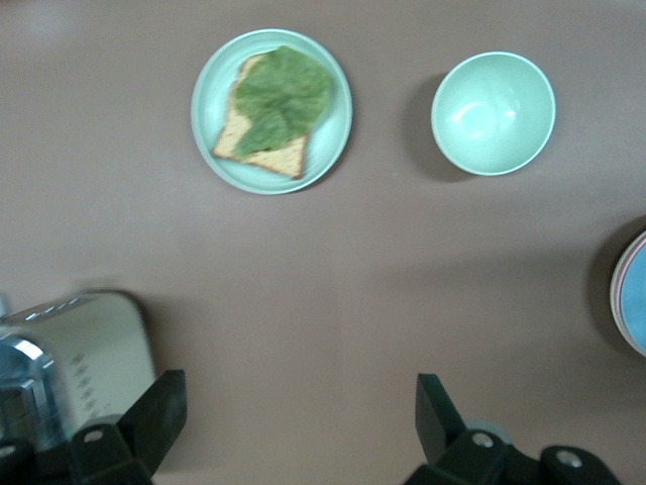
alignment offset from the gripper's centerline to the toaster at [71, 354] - left by 0.26m, down by 0.07m
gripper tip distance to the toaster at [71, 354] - 0.36m
